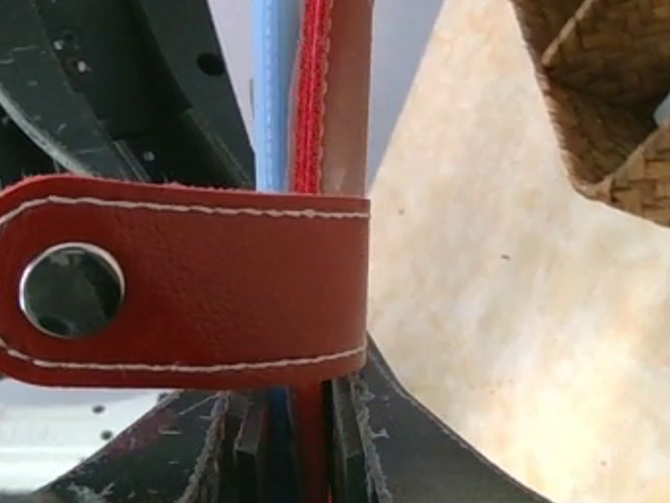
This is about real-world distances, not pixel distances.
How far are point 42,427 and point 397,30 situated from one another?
47.1cm

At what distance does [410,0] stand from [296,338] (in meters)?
0.724

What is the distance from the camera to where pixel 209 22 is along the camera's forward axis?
0.244 m

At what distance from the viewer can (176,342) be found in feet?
0.280

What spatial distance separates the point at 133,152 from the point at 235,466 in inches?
6.84

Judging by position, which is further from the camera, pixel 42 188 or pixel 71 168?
pixel 71 168

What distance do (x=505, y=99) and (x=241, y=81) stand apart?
27.3cm

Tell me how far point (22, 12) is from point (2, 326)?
6.84 inches

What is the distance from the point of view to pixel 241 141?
0.220 meters

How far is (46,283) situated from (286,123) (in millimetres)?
47

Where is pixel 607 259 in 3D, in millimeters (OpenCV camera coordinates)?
(138, 4, 434)

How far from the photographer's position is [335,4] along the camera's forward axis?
0.116m

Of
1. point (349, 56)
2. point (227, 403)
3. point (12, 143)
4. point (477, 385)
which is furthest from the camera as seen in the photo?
point (477, 385)

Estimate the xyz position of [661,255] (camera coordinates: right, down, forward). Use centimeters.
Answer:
(15.2, 0.2, 39.9)

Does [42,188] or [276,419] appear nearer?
[42,188]

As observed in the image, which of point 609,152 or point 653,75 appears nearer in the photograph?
point 609,152

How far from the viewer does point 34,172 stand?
23.3cm

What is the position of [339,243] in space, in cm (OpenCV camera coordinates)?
(0.1, -0.1, 9.6)

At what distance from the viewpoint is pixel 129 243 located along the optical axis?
0.083m

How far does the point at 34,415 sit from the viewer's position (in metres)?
0.510

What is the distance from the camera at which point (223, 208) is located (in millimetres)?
88

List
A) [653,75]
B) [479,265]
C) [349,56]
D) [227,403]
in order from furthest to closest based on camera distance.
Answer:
[479,265] > [653,75] > [349,56] > [227,403]

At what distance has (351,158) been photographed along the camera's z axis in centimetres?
12.4
